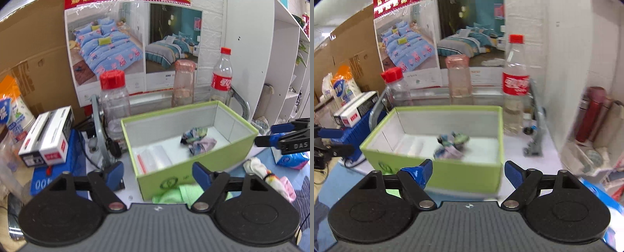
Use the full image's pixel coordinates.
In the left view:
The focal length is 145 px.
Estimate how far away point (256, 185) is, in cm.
7.6
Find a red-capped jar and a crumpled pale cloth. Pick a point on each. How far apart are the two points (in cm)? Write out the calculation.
Red-capped jar: at (114, 100), depth ≈ 29.8 cm
Crumpled pale cloth: at (206, 144), depth ≈ 32.5 cm
Gap in the image plane ≈ 23.0 cm
Depth gap = 32.5 - 29.8 = 2.7 cm
Total distance = √(gap in the image plane² + depth gap²) = √(23.0² + 2.7²) = 23.2 cm
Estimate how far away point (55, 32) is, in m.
0.232
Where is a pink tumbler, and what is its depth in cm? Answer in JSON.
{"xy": [183, 85], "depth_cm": 35.2}
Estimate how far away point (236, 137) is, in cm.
34.8
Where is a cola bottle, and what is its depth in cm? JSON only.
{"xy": [221, 77], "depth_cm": 36.8}
